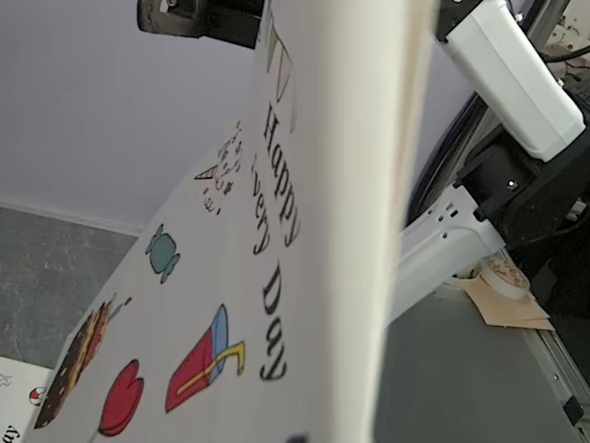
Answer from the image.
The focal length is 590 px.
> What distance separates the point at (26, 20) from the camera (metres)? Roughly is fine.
0.68 m
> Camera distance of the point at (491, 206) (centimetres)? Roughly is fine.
54 cm
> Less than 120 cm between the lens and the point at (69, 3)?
Yes
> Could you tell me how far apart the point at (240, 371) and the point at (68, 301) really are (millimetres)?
653 mm
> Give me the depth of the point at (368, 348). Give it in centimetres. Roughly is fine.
9 cm
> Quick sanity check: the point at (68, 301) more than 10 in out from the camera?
Yes
